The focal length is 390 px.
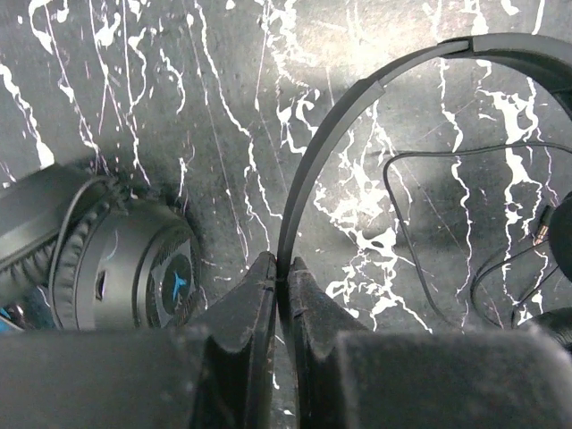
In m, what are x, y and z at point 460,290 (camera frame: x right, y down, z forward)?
(0.130, 0.056, 0.285)

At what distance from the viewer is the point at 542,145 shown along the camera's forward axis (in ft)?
0.82

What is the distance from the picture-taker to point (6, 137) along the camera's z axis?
273mm

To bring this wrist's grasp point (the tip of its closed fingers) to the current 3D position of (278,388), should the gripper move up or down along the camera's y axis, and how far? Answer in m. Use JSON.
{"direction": "down", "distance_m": 0.128}

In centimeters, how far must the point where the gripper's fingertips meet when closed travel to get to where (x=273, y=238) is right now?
13.3

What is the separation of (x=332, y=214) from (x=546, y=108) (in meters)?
0.15

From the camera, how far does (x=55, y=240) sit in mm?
204

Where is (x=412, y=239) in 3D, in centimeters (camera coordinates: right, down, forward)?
(9.0, 1.8, 27.5)

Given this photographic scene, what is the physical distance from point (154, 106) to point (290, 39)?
10.0 centimetres

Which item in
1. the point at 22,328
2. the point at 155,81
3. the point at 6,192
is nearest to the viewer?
the point at 6,192

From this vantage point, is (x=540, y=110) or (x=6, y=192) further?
(x=540, y=110)

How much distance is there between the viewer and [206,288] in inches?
11.78

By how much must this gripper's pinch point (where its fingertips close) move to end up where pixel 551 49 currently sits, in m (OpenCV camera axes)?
(0.083, -0.070, -0.032)

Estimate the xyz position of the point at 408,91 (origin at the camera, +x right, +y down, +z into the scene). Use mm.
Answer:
(78, -78, 245)

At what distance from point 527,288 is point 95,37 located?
346mm

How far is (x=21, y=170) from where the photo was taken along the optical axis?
11.01 inches

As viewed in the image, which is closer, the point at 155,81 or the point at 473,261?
the point at 155,81

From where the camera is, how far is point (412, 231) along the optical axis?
0.897 ft

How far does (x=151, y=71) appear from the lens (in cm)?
25.2

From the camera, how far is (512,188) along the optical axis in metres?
0.26

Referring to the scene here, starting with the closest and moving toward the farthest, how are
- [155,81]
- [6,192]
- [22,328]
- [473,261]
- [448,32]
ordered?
1. [6,192]
2. [448,32]
3. [155,81]
4. [473,261]
5. [22,328]

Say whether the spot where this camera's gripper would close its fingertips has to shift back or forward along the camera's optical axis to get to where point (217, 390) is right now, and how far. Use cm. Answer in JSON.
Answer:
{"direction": "back", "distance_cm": 10.4}

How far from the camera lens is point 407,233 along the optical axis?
0.899 feet

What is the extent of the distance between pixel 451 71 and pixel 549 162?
90 mm

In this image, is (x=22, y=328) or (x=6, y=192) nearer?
(x=6, y=192)

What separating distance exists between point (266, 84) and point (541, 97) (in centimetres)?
17.3

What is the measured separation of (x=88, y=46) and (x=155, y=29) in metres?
0.05
